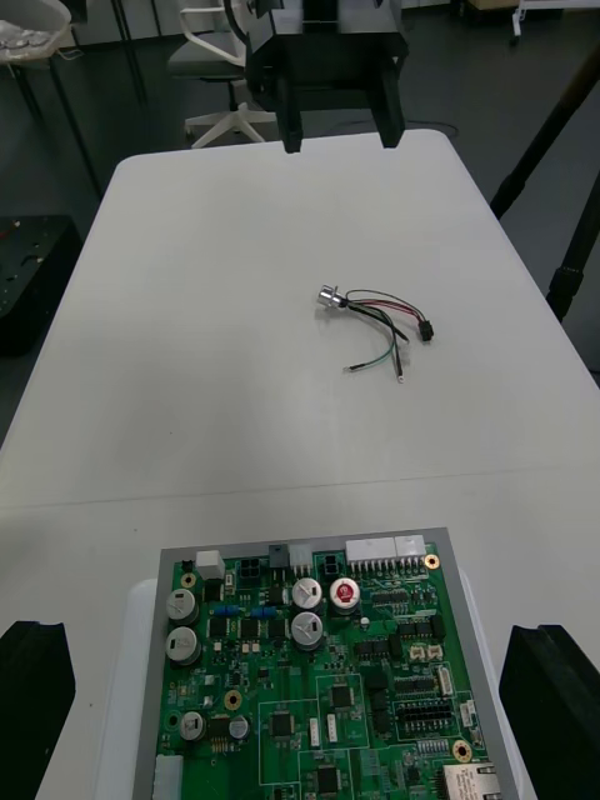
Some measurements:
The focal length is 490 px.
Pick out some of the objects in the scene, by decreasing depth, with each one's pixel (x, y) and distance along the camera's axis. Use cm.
- gray office chair: [219, 56], 234.3 cm
- black metal box: [39, 255], 189.1 cm
- black tripod: [565, 283], 94.4 cm
- metal connector with wires: [370, 304], 71.0 cm
- green circuit board: [384, 703], 26.4 cm

